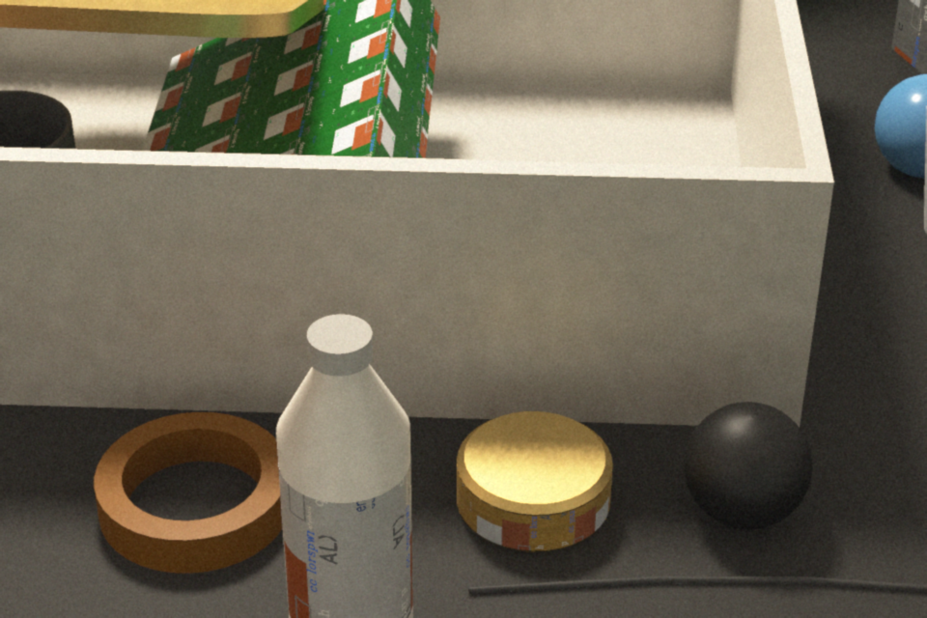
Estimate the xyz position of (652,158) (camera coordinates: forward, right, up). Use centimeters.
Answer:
(136.1, 13.3, 10.5)

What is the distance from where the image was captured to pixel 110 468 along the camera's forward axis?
1061mm

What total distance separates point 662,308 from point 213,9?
1.183 ft

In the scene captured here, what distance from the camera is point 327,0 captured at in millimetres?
1320

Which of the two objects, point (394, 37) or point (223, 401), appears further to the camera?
point (394, 37)

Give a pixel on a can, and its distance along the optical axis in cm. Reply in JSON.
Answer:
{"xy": [534, 481], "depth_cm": 103.8}

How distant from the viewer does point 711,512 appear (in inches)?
40.85

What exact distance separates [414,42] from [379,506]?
1.448 feet

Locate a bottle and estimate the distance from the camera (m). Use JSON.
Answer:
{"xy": [345, 483], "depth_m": 0.902}

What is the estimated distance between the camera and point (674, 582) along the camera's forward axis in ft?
3.358

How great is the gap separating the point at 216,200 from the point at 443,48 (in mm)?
417

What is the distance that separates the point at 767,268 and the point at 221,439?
0.319 metres

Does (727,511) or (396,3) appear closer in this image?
(727,511)

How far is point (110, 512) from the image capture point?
1032 millimetres

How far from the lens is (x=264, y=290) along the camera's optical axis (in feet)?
3.561

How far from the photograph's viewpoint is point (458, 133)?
1.387 m

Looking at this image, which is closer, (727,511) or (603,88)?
(727,511)

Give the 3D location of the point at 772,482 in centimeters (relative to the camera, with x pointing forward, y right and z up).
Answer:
(101.7, 16.2, -9.1)

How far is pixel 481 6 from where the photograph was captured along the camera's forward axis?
140.6cm
